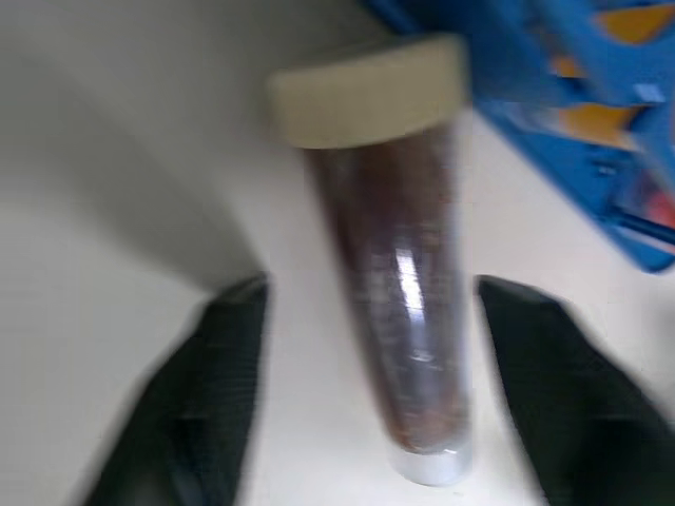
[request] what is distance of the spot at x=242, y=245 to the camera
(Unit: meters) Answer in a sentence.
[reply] Along the camera's viewing axis, the spot at x=242, y=245 is 0.095 m out.
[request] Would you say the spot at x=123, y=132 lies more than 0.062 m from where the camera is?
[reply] Yes.
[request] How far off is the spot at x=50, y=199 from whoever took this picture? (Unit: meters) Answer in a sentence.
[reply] The spot at x=50, y=199 appears at a camera distance of 0.081 m.
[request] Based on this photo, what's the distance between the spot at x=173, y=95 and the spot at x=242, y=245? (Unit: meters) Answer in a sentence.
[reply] The actual distance between the spot at x=173, y=95 and the spot at x=242, y=245 is close to 0.034 m.
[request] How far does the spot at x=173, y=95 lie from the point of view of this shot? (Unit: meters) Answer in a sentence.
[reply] The range from the camera to the spot at x=173, y=95 is 0.080 m.
